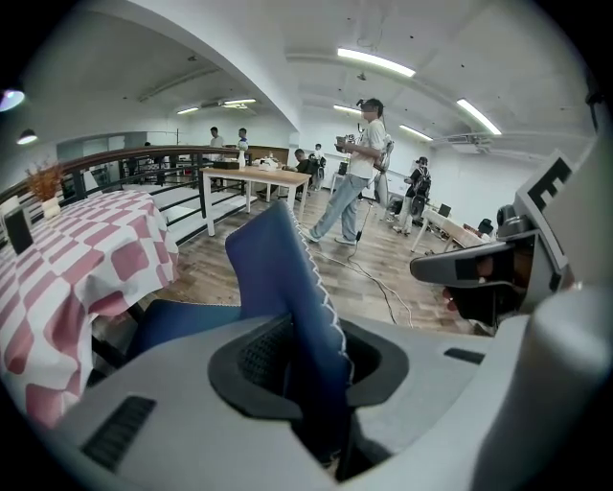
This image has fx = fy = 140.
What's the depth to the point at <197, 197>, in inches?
Somewhere near 57.5in.
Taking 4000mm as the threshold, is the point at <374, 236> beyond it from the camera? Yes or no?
No.
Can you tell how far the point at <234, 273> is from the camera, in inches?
Roughly 43.8in from the viewpoint.
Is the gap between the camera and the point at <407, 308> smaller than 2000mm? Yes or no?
Yes.
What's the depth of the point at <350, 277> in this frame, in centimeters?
134.0cm from the camera.
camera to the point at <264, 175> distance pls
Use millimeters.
I'd say 1133mm.
